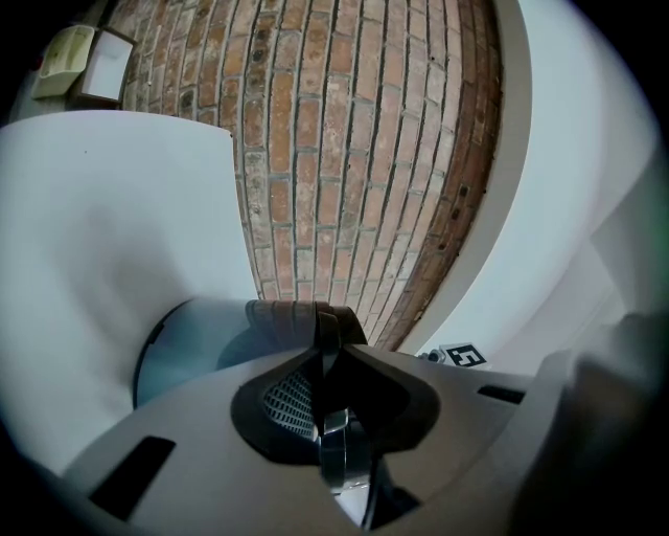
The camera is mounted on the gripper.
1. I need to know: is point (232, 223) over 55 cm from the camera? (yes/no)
No
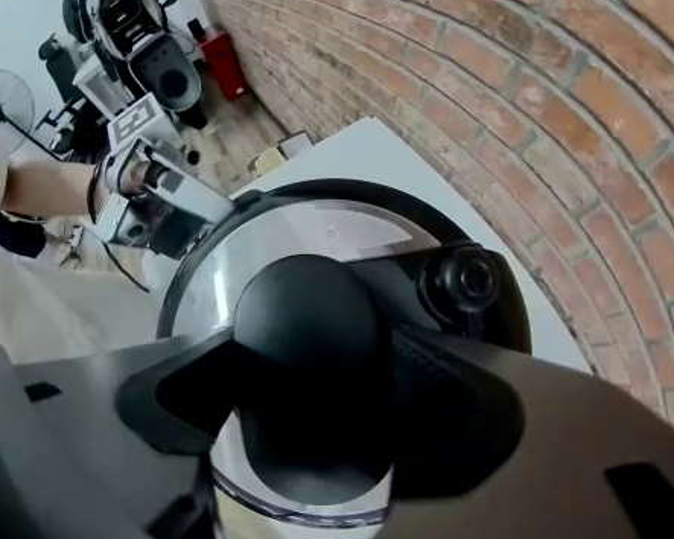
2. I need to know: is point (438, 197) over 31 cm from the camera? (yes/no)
Yes
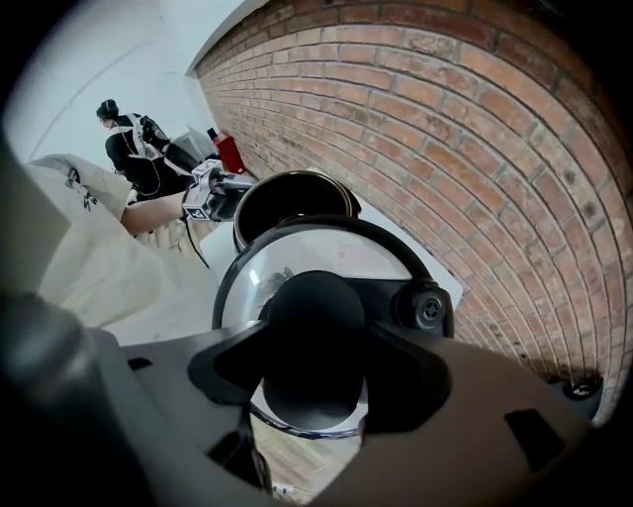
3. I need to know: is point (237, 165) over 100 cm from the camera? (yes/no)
Yes
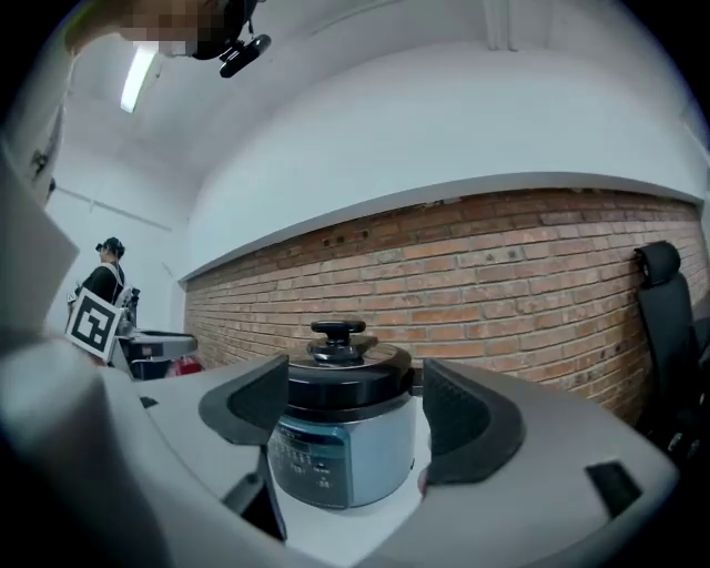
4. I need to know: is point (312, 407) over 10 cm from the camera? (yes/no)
Yes
